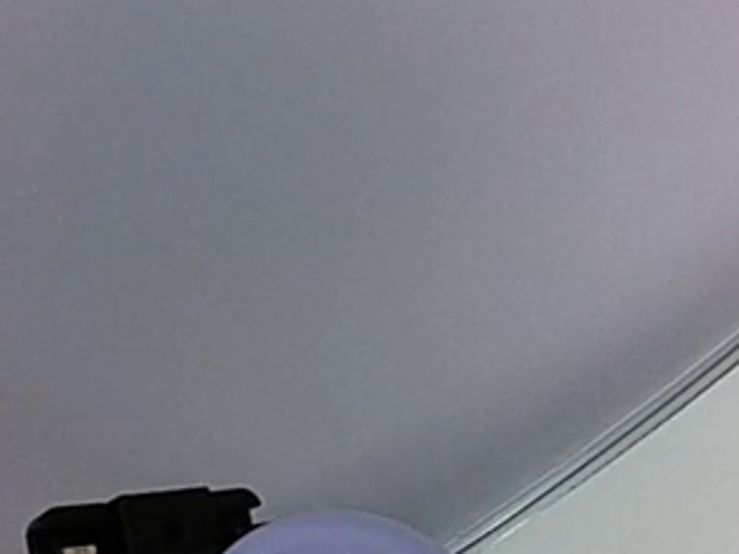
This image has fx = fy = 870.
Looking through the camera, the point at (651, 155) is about 59.8 centimeters away.
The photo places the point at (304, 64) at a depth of 47.2 centimeters.
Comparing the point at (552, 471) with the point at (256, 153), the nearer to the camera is the point at (256, 153).
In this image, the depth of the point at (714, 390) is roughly 60.7 centimeters.
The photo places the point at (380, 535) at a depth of 11.2 centimeters.
